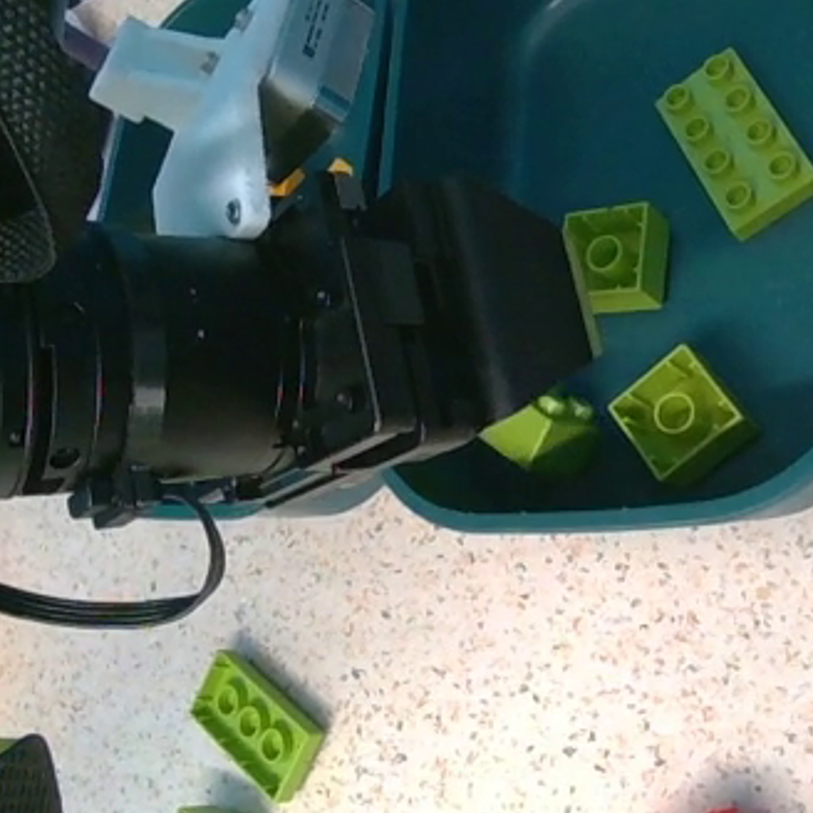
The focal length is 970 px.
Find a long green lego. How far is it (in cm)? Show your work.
Position in the image: (757, 174)
Edges: (695, 171), (777, 116)
Span in the image = √((777 - 695)² + (171 - 116)²) = 99 px
True span ≈ 3.1 cm
Depth = focal length · true span / span in the image = 970 · 3.1 / 99 = 30.4 cm
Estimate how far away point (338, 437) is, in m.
0.205
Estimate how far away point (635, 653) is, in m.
0.316
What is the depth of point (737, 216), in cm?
31.8
